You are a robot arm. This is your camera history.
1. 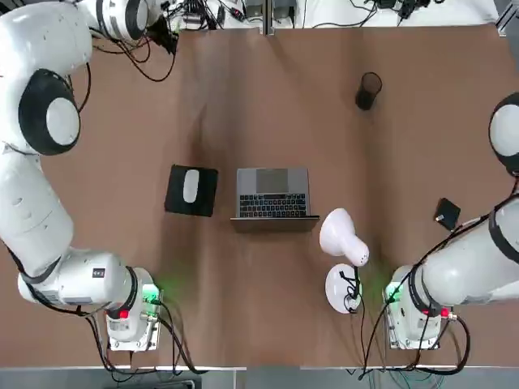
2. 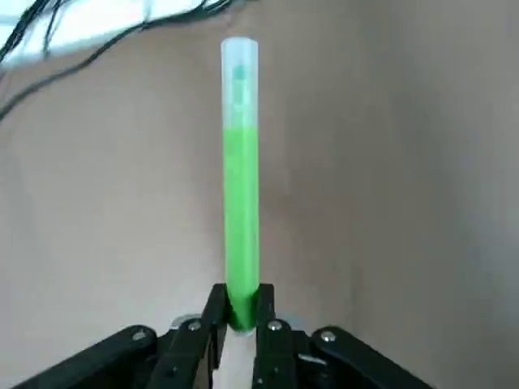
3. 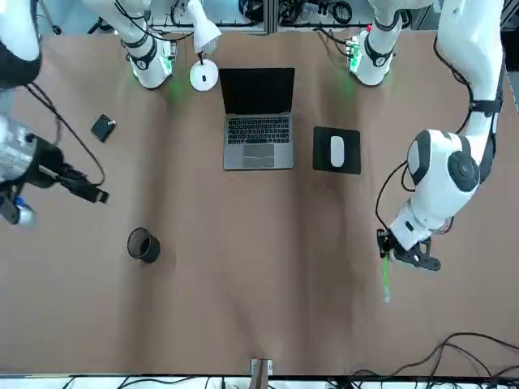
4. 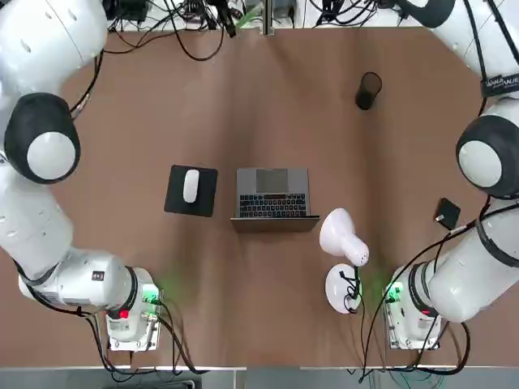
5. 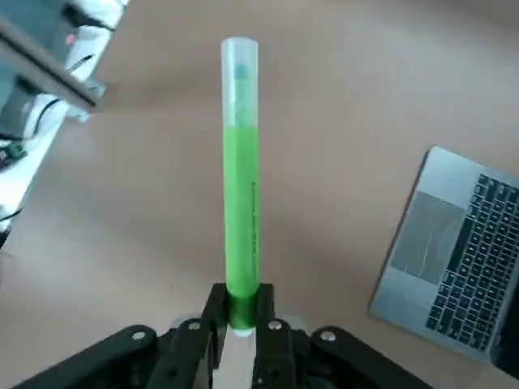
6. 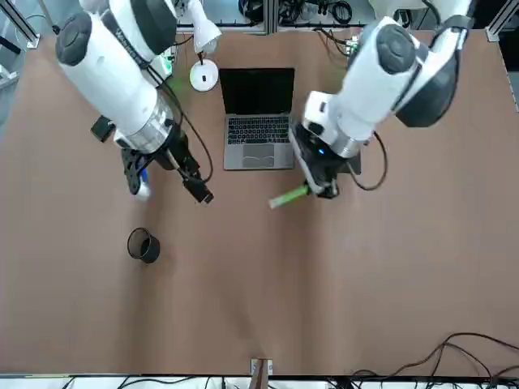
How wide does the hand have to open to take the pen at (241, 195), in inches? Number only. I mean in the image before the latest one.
0.6
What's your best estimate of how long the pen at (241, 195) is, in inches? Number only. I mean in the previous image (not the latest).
5.0
